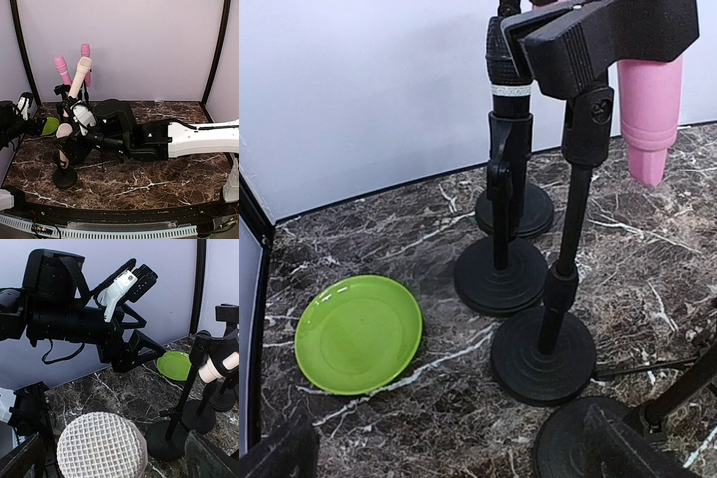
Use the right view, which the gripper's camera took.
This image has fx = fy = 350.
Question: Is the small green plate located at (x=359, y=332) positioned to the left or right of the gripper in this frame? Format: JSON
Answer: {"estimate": "left"}

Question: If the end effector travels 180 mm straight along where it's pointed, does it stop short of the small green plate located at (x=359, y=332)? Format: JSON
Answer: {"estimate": true}

